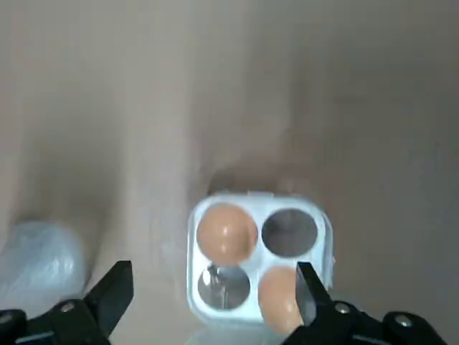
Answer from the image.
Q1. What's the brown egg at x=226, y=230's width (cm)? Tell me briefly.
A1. The breadth of the brown egg at x=226, y=230 is about 4.1 cm.

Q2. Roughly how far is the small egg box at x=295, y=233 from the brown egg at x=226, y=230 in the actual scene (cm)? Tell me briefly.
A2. The small egg box at x=295, y=233 and the brown egg at x=226, y=230 are 6.0 cm apart.

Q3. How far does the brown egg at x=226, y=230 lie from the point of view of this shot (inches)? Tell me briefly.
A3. The estimated depth of the brown egg at x=226, y=230 from the camera is 7.4 in.

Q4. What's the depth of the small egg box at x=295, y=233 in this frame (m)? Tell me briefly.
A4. The small egg box at x=295, y=233 is at a depth of 0.217 m.

